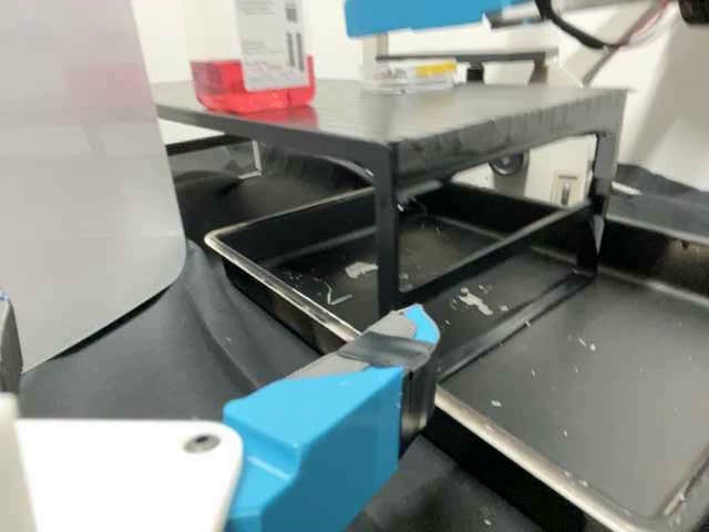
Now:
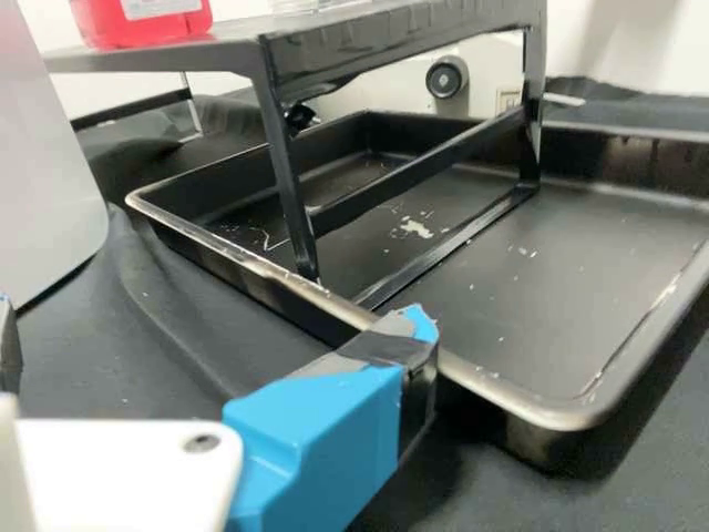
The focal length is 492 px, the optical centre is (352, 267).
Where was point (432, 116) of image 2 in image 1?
[496, 194]
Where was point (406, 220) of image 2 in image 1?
[465, 291]
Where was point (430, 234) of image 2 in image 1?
[489, 311]
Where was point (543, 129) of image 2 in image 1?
[606, 223]
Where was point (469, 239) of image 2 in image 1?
[528, 322]
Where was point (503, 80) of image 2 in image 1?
[562, 165]
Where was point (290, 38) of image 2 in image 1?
[415, 145]
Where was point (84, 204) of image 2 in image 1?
[168, 240]
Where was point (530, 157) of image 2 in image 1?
[590, 247]
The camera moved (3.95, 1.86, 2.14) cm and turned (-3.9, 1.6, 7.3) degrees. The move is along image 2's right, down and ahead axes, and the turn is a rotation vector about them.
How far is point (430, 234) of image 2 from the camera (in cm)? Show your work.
Same point in image 1: (489, 311)
Lens distortion: small
Corrected for the turn = (489, 311) rotated by (3.9, -1.6, -7.3) degrees = (476, 261)
Shift in x = 476 − 430 = 46 px
Pixels from centre = 476 − 352 = 124 px
Depth = (focal length × move right − pixels from centre × move ahead) ÷ shift = (492 × 3.95 − 124 × 2.14) ÷ 46 = (1943.4 − 265.36) ÷ 46 = 1678.04 ÷ 46 = 36.5 cm
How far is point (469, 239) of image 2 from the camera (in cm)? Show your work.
Same point in image 1: (528, 322)
Lens distortion: small
Corrected for the turn = (528, 322) rotated by (3.9, -1.6, -7.3) degrees = (515, 266)
Shift in x = 515 − 469 = 46 px
Pixels from centre = 515 − 352 = 163 px
Depth = (focal length × move right − pixels from centre × move ahead) ÷ shift = (492 × 3.95 − 163 × 2.14) ÷ 46 = (1943.4 − 348.82) ÷ 46 = 1594.58 ÷ 46 = 34.7 cm
